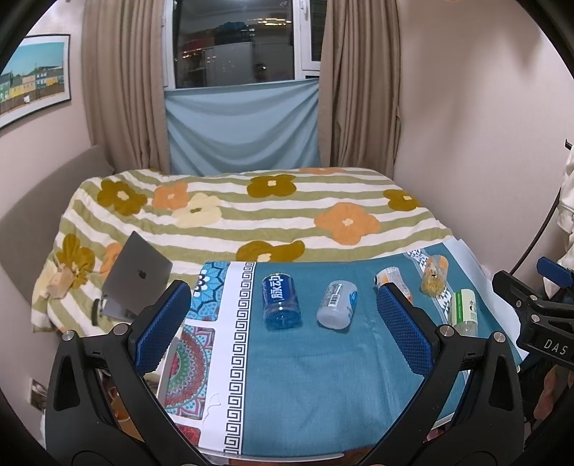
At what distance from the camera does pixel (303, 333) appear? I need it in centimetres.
Close to 35.2 centimetres.
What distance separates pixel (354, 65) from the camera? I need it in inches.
Estimated at 43.1 inches.
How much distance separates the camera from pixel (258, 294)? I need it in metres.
About 0.426 metres.
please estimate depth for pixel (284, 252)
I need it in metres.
Close to 0.780 metres.
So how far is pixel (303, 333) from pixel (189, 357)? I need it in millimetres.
~207 millimetres
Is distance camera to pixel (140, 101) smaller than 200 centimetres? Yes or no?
Yes.
